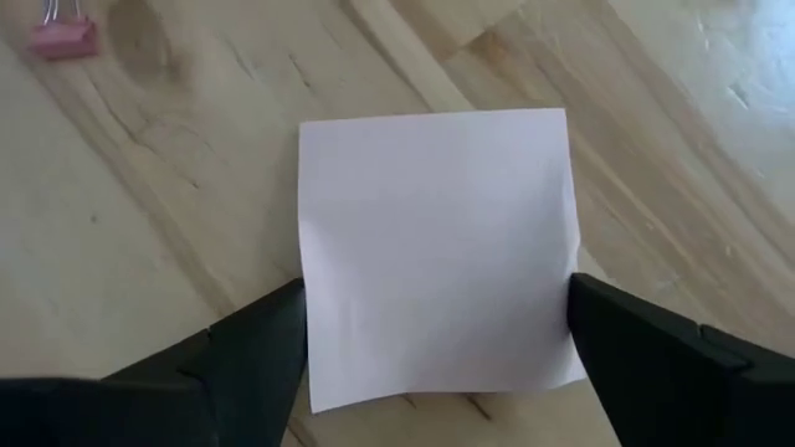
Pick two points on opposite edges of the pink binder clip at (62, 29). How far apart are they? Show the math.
Real span ≈ 1.6 cm
Edge pixels: (34, 29), (95, 29)
Span in pixels = 95 − 34 = 61 px
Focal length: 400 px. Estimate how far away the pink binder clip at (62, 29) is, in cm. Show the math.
Distance = focal length × real span / span in pixels = 400 × 1.6 / 61 = 10.5 cm
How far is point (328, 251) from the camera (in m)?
0.109
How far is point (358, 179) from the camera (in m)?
0.111
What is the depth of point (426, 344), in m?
0.109
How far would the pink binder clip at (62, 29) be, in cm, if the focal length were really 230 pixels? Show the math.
Distance = focal length × real span / span in pixels = 230 × 1.6 / 61 = 6.0 cm
